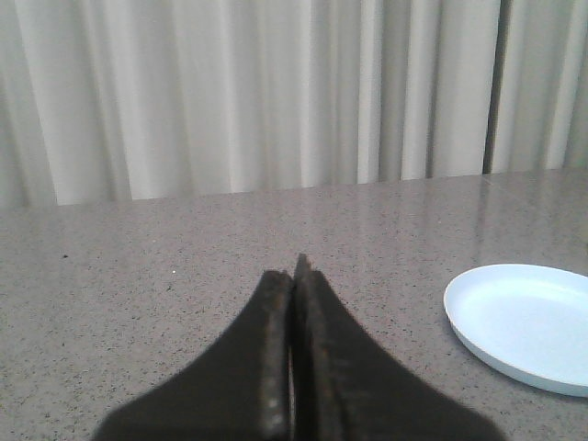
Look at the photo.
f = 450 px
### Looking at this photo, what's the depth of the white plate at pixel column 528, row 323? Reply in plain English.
The white plate at pixel column 528, row 323 sits about 43.0 cm away.

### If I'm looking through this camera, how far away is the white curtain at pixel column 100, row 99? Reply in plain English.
76.9 cm or so.

